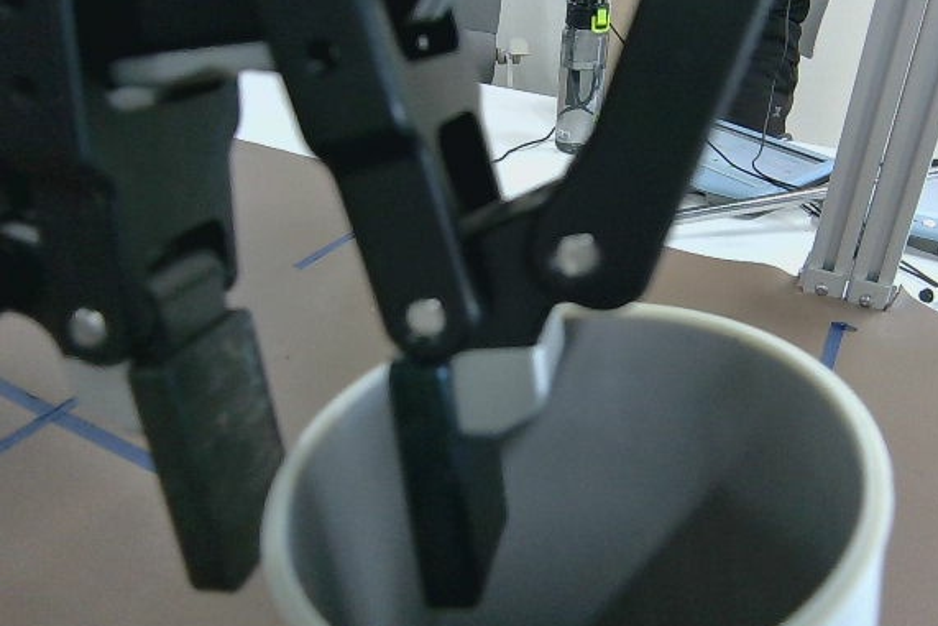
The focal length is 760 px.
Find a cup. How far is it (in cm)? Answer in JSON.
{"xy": [698, 477], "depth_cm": 15.3}
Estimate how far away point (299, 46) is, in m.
0.087
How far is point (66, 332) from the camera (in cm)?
10.5
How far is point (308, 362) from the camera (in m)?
0.502
